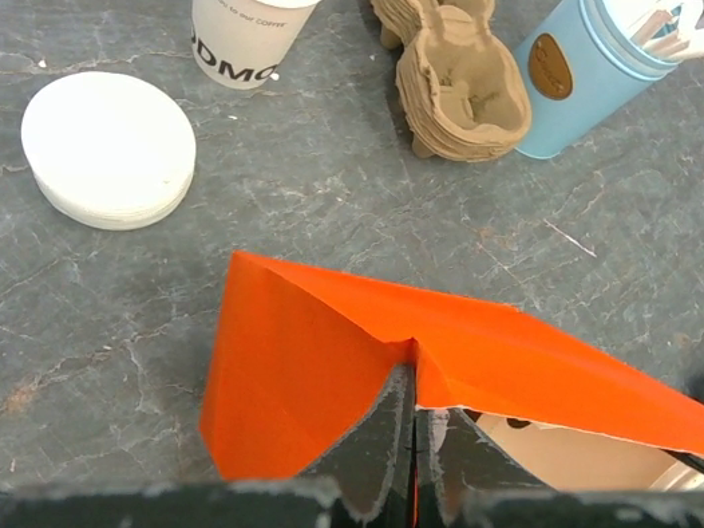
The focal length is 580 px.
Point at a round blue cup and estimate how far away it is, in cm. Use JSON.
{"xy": [613, 69], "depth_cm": 46.2}
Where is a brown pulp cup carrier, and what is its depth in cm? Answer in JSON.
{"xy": [463, 95], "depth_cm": 51.3}
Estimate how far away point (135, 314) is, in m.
0.36
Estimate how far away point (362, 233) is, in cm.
46.1
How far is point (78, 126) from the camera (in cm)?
33.9
